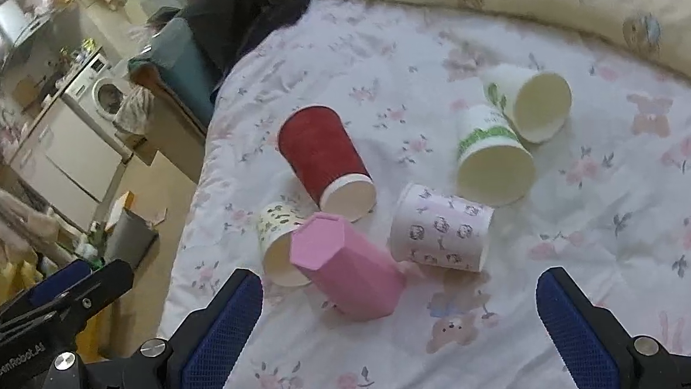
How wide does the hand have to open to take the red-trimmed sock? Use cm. I don't see a red-trimmed sock.
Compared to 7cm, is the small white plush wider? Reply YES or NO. No small white plush in view, so I can't say.
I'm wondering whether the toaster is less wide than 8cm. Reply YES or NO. I'd need a view that shows the toaster, and this one doesn't.
